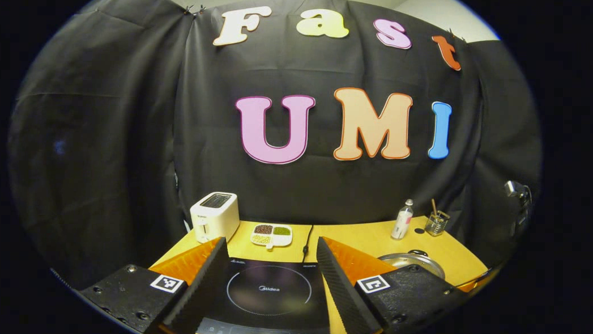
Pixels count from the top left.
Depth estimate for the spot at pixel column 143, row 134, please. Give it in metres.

Depth: 0.521 m.

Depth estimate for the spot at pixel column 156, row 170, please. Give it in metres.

Depth: 0.617 m.

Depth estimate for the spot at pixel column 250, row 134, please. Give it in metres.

Depth: 0.681 m.

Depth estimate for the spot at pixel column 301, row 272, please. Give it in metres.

Depth: 0.406 m.

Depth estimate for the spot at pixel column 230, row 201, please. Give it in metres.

Depth: 0.625 m.

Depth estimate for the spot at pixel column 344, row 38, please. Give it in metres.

Depth: 0.548 m.

